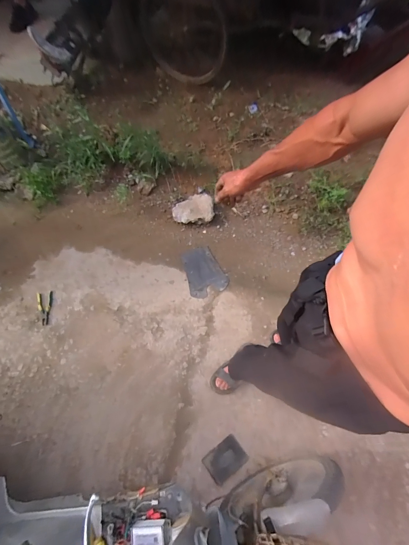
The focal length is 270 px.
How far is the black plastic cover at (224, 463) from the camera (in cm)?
117.8
